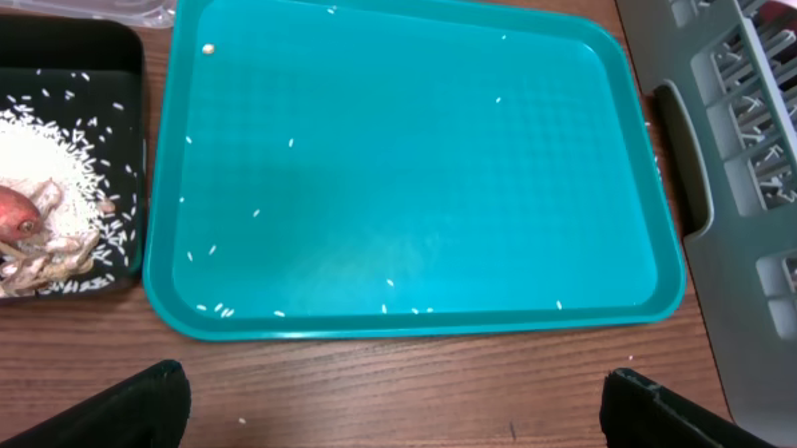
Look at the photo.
Q: which way in the cam pic up or down so the jaws face the black tray near (19, 44)
A: Up.
Q: quick check: the grey dish rack near (721, 64) left or right of the tool tip
A: Right.
Q: left or right of the gripper, the black tray near (19, 44)?
A: Left.
Q: If the hand keeps moving straight where it points, how far until the fingertips are level with the black tray near (19, 44)? Report lengths in inches.
A: 9.5 in.
